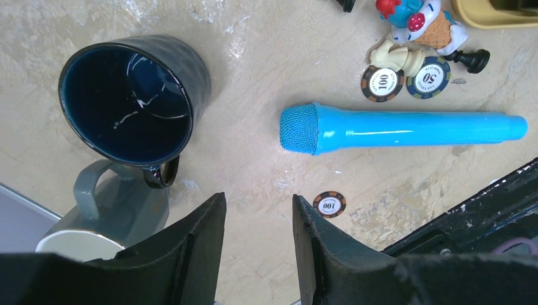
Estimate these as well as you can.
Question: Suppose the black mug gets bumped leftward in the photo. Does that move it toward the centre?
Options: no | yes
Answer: no

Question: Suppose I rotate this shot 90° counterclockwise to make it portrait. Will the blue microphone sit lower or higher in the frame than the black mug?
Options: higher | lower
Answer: higher

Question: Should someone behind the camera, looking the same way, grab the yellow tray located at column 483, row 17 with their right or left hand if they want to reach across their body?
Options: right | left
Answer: left

